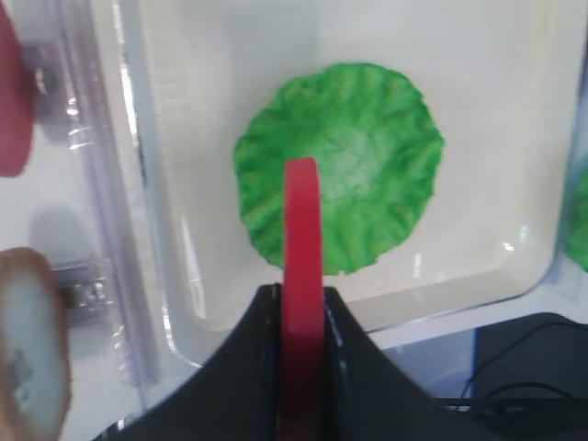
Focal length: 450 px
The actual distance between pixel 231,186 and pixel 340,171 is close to 6.3 centimeters.
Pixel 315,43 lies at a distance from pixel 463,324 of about 22.2 centimeters.
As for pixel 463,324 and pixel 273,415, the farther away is pixel 463,324.
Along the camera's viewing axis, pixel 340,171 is 25.1 centimeters out.
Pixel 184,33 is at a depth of 23.0 centimeters.
